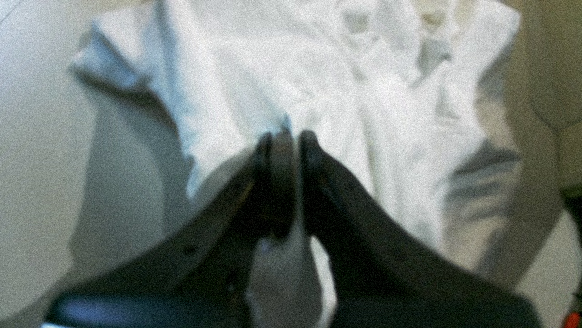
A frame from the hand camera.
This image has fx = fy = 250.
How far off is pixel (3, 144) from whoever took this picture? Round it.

Roughly 15 cm

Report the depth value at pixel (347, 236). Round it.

Roughly 7 cm

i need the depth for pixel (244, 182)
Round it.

Roughly 8 cm

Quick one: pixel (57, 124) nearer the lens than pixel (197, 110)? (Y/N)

N

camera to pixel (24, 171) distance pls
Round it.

Roughly 15 cm

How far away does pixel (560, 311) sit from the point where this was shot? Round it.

Roughly 27 cm

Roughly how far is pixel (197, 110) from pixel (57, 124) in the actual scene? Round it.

Roughly 12 cm

